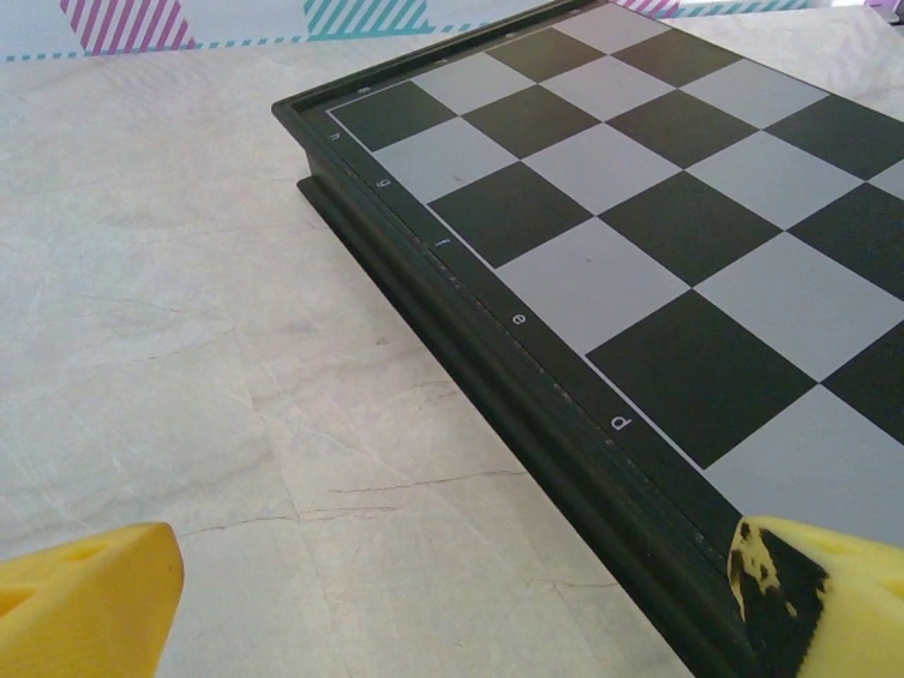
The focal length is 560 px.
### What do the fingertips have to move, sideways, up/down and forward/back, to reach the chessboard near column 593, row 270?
right by 4.2 centimetres, up by 1.9 centimetres, forward by 8.8 centimetres

